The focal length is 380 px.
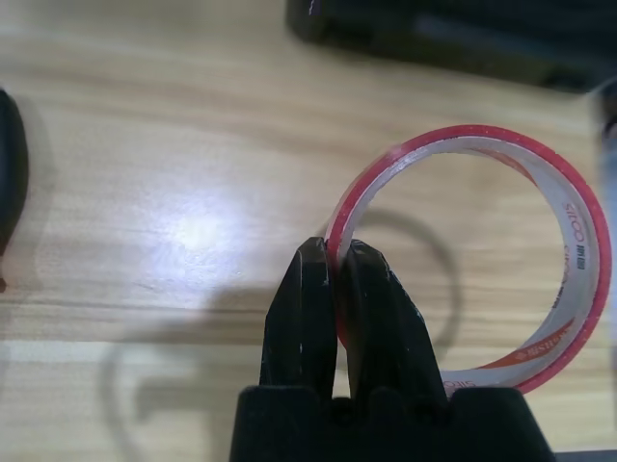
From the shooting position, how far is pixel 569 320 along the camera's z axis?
0.439 feet

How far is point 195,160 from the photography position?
19.4cm

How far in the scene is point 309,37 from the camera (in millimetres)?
215

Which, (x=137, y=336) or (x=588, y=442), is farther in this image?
(x=588, y=442)

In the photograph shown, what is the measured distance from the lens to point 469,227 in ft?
0.732

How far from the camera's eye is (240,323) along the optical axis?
0.182 m

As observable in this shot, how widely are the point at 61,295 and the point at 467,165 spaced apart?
0.228 m

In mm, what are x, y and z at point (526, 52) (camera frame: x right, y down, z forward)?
(129, -102, 216)

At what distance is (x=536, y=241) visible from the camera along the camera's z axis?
0.761ft

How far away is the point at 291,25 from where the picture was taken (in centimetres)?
21.3

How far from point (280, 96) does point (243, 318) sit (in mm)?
122

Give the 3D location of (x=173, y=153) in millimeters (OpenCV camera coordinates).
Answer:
(-65, -39, 193)

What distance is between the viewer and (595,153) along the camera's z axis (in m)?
0.247

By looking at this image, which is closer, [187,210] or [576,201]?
[576,201]

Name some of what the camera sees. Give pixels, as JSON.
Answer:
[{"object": "thin red tape ring", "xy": [577, 252]}]

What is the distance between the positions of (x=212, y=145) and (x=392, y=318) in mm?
144

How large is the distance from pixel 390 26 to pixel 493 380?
176 mm
